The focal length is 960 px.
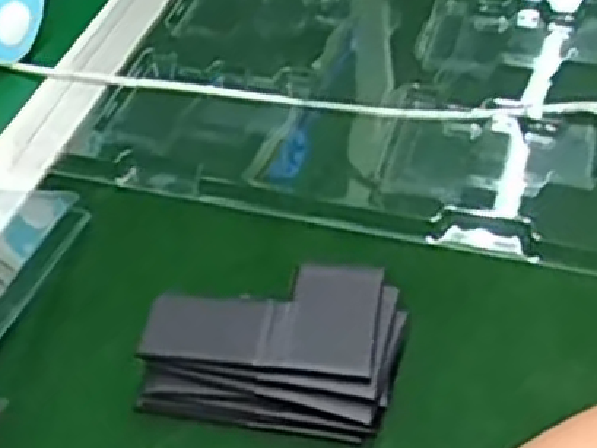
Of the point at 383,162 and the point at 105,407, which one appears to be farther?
the point at 383,162

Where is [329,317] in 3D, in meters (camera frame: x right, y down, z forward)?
(0.013, 0.039, 0.398)

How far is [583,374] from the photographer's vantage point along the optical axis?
1.367 feet

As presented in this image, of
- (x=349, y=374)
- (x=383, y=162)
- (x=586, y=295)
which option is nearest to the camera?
(x=349, y=374)

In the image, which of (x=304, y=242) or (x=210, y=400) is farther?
(x=304, y=242)

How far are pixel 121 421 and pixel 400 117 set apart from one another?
242mm

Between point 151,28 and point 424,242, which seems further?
point 151,28

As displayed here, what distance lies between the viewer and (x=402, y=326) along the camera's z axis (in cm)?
40.6

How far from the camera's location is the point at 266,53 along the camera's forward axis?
0.597 meters

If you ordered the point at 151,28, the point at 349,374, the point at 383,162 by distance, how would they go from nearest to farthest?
the point at 349,374 → the point at 383,162 → the point at 151,28

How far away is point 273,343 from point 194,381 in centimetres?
3.6

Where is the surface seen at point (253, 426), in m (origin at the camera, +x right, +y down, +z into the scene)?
(-0.019, 0.083, 0.391)

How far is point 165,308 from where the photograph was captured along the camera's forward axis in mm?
405

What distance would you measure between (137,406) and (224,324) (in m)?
0.051

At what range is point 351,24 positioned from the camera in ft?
2.099

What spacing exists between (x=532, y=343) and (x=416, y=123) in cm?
16.1

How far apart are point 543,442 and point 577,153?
0.246 metres

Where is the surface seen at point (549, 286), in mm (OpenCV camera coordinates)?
(118, 29, 455)

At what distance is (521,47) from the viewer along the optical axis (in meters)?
0.625

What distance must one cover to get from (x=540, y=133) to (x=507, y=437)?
0.728ft

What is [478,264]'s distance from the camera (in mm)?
466

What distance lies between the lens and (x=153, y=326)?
1.314ft

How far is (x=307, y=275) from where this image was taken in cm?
41.8
